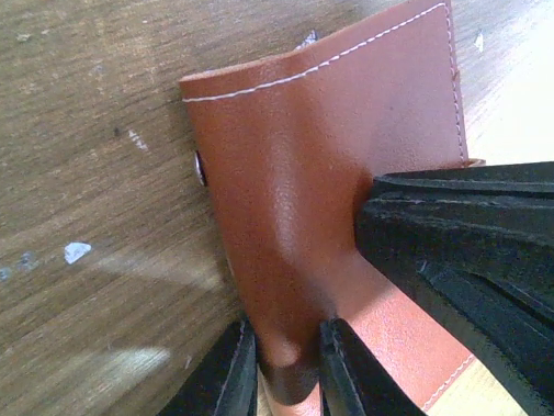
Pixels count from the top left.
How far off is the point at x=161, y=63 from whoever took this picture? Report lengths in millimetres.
74
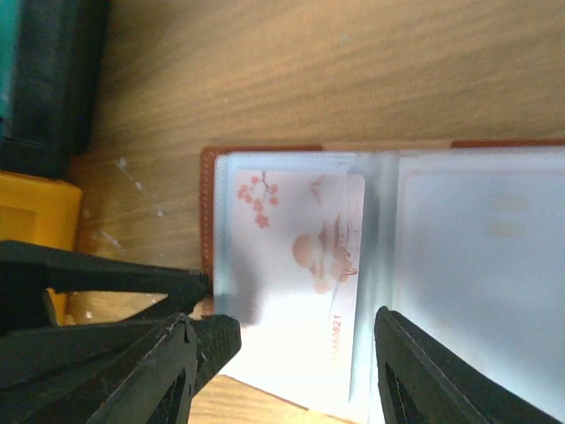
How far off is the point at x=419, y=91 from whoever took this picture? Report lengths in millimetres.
113
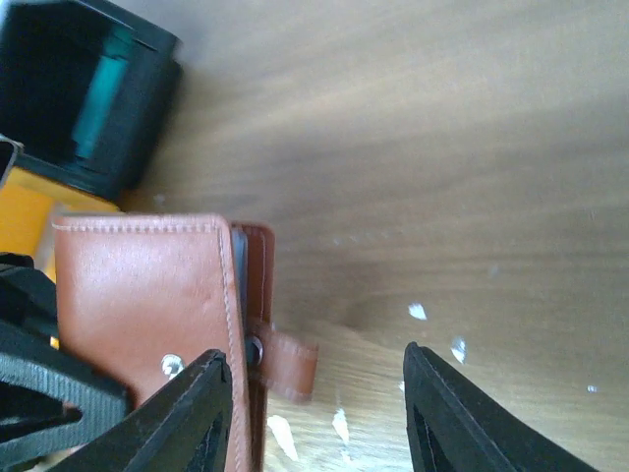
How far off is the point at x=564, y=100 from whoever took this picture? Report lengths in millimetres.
143
